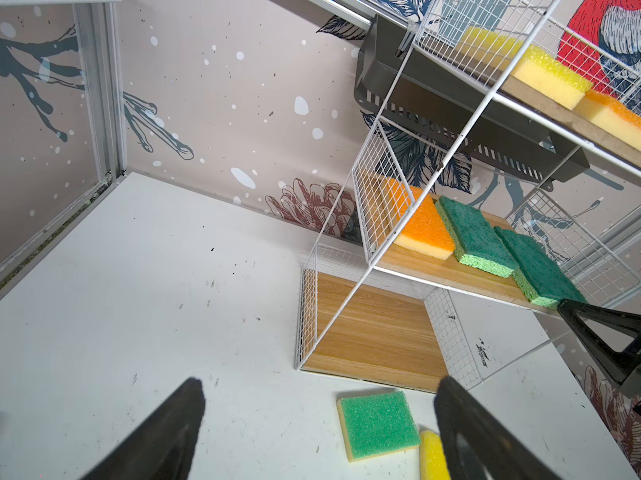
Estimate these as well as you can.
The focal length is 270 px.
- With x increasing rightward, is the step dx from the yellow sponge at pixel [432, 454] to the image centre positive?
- no
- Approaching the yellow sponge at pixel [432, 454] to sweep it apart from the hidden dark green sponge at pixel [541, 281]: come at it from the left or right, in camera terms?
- right
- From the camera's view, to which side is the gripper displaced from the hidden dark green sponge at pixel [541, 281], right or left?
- left
